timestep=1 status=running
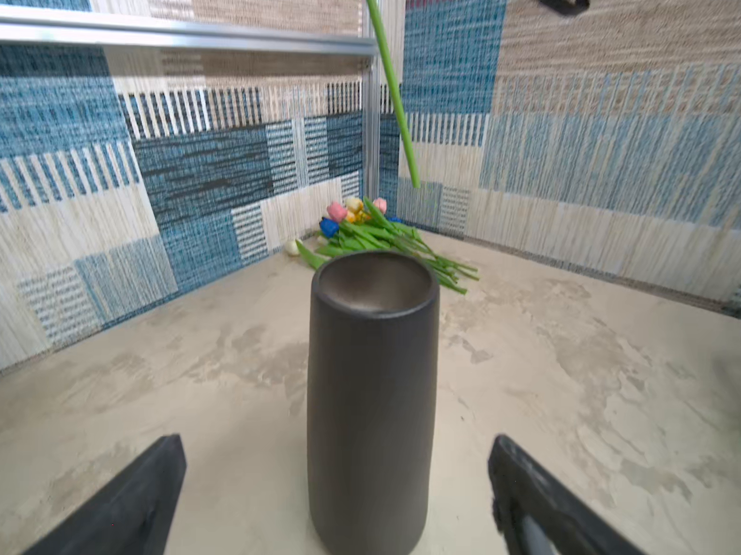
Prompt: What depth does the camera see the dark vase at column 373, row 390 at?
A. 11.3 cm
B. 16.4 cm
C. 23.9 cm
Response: B

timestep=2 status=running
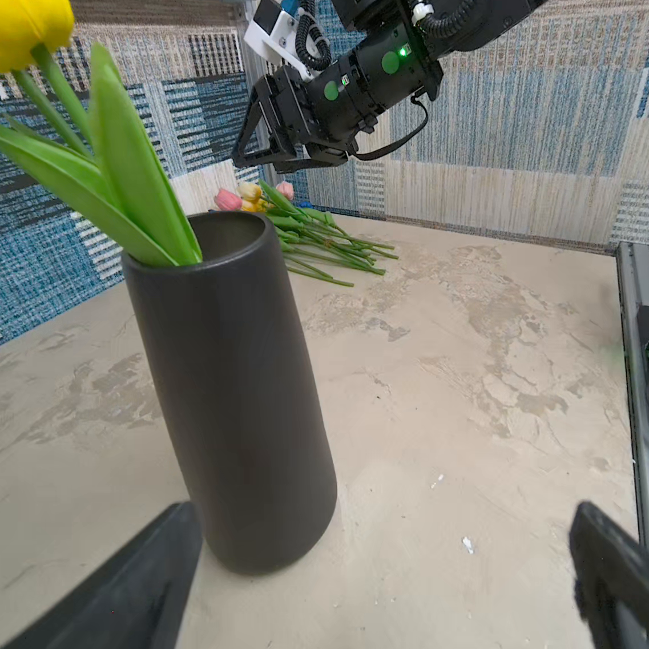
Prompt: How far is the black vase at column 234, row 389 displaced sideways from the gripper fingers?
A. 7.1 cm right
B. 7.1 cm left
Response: B

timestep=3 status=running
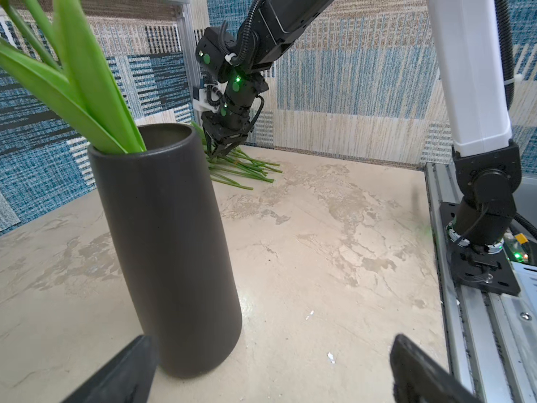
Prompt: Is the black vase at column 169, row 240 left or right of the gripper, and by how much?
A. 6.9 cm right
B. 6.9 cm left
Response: B

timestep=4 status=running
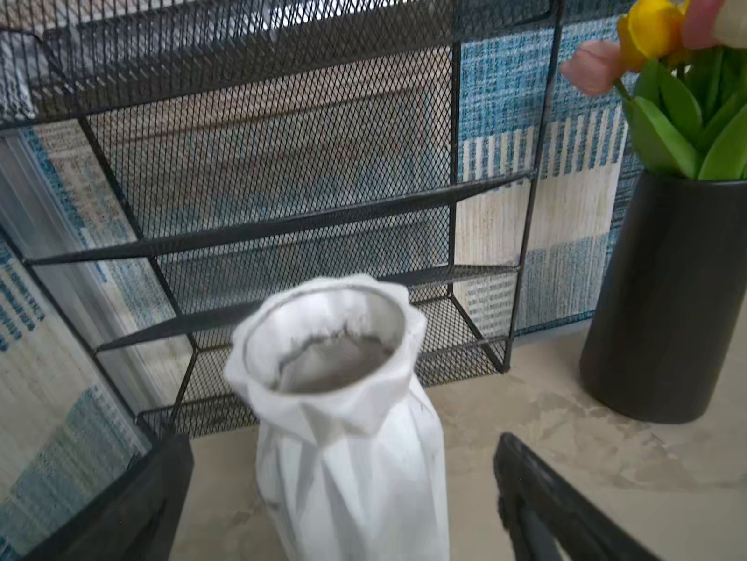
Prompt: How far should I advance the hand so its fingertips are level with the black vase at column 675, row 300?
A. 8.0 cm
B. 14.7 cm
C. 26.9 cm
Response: B

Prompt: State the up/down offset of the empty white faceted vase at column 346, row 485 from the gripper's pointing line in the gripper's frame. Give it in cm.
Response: 1.0 cm down.

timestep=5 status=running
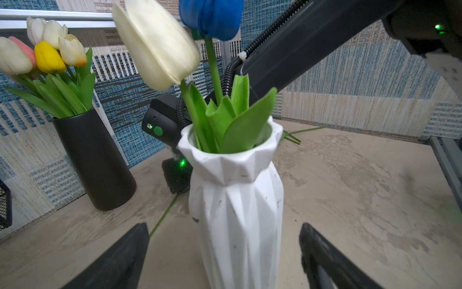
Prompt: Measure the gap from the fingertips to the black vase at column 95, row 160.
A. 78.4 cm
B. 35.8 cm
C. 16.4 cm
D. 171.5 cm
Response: B

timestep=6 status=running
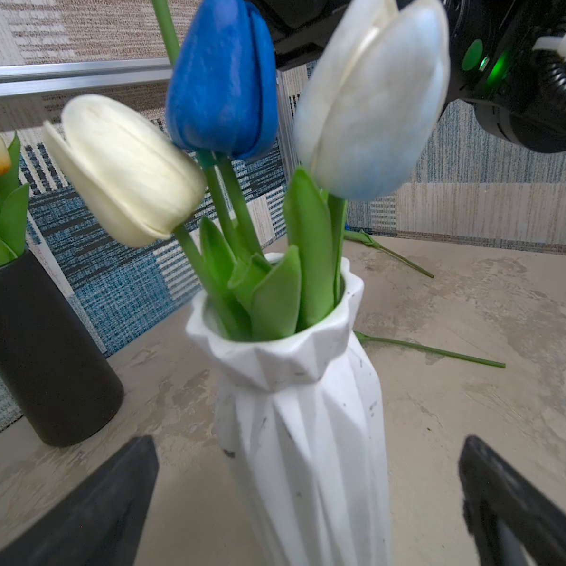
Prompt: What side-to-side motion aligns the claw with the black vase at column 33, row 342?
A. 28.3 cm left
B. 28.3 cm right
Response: A

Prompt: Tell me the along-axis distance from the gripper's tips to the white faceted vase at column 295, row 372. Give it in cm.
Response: 2.1 cm.

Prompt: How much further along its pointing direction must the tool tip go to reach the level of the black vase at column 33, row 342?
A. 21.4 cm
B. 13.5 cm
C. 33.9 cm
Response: A

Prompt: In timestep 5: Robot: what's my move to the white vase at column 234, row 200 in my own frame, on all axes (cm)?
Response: 0.9 cm right, then 1.2 cm up, then 1.2 cm forward.

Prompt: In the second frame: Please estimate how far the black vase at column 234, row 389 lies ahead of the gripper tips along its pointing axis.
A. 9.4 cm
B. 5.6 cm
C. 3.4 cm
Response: A

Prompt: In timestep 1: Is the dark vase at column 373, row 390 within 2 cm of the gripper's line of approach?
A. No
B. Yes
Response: A

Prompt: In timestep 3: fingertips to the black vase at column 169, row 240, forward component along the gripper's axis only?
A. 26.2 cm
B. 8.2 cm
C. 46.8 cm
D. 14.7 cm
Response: B

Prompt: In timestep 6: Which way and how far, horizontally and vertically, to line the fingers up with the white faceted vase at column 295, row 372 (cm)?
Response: 0.2 cm left, then 1.1 cm up.

